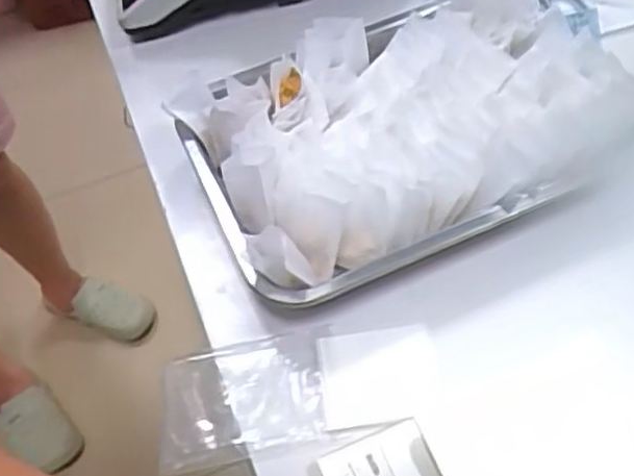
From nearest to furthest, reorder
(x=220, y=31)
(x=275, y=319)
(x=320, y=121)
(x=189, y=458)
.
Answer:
(x=189, y=458)
(x=275, y=319)
(x=320, y=121)
(x=220, y=31)

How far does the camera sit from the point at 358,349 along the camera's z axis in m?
0.56

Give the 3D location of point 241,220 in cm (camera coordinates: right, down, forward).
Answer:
(-5.9, -1.4, 60.0)

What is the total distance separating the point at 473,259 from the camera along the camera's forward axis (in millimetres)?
586

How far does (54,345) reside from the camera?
170.1cm

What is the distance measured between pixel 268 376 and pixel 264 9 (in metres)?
0.46

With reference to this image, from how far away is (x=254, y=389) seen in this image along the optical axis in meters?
0.56

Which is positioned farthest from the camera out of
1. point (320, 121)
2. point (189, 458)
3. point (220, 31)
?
point (220, 31)

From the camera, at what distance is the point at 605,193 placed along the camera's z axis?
59.0cm

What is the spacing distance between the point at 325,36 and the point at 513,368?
1.071ft

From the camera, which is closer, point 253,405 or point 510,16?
point 253,405

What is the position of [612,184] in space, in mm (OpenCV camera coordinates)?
(232, -42, 590)

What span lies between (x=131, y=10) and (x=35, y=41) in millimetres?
1884

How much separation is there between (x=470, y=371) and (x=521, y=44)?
29.1cm

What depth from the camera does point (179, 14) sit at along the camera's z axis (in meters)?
0.80

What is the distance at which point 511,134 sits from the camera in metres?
0.58

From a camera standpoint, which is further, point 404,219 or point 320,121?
point 320,121

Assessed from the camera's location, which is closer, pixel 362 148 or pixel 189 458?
pixel 189 458

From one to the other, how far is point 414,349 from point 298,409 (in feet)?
0.30

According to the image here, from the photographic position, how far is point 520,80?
62.1cm

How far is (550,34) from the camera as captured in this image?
2.083 feet

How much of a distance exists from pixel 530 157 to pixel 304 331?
21.9cm

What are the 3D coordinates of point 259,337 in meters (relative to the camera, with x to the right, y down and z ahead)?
(-0.042, 0.074, 0.574)
